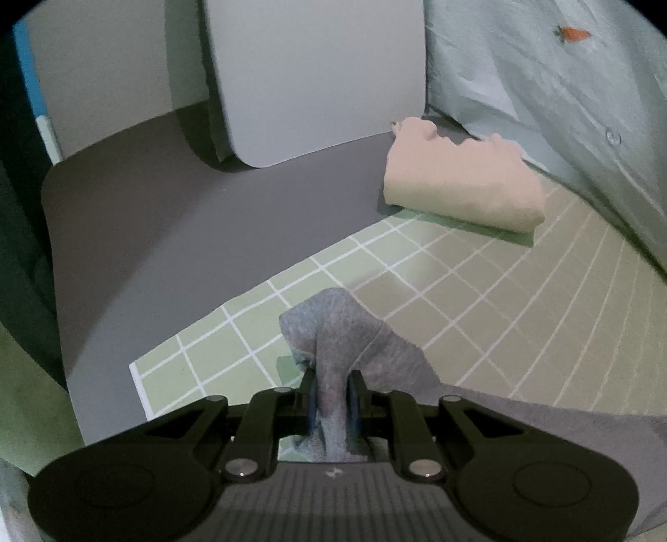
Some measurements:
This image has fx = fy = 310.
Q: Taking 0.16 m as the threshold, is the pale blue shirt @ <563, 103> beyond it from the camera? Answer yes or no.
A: yes
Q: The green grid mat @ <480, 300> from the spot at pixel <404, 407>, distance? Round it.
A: 0.21 m
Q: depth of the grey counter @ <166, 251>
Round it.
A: 0.30 m
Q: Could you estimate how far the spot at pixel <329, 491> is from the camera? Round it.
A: 0.05 m
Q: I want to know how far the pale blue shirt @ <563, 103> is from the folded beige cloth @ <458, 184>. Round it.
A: 0.32 m
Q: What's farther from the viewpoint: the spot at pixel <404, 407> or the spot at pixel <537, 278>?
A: the spot at pixel <537, 278>
